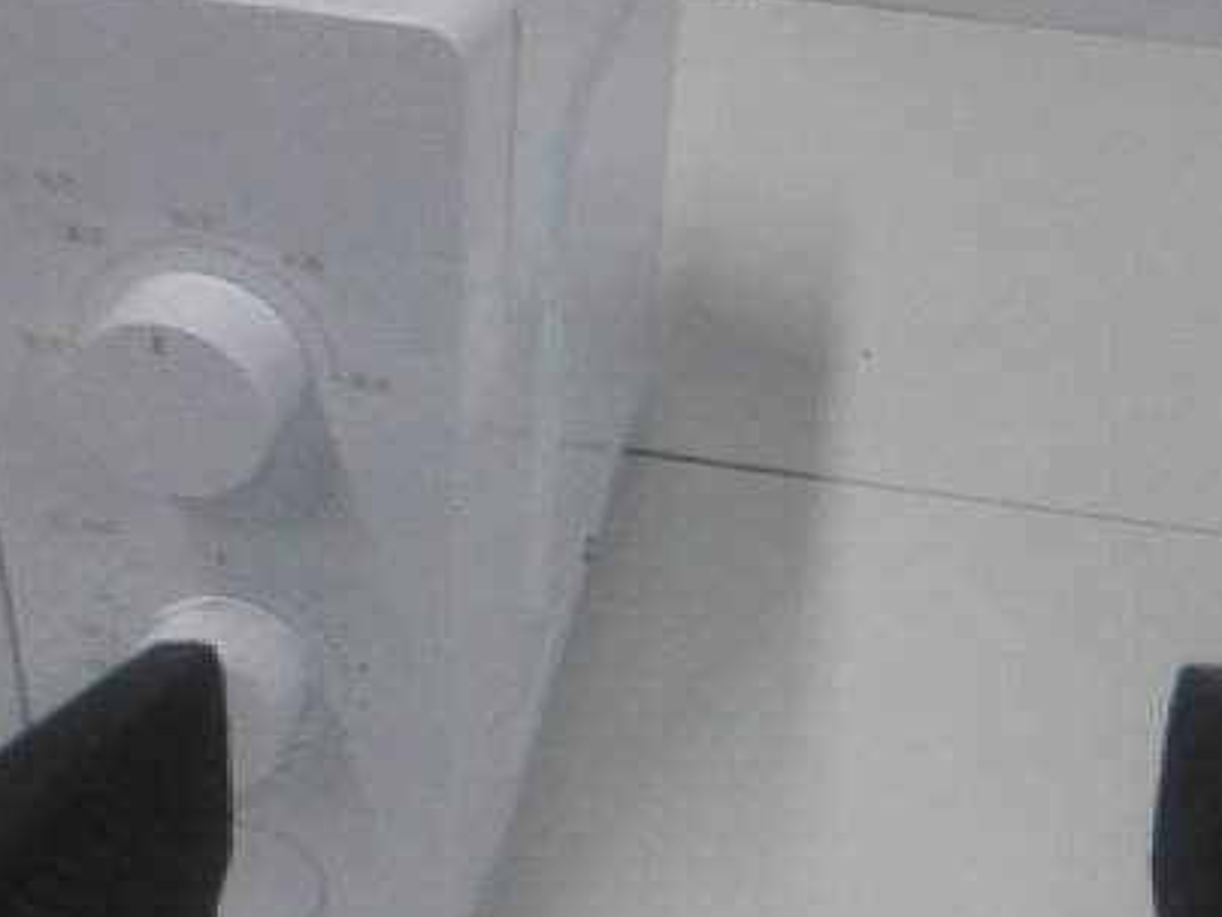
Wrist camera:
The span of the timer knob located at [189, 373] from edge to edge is 4.1 centimeters.
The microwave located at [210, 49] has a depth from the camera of 24.5 centimeters.
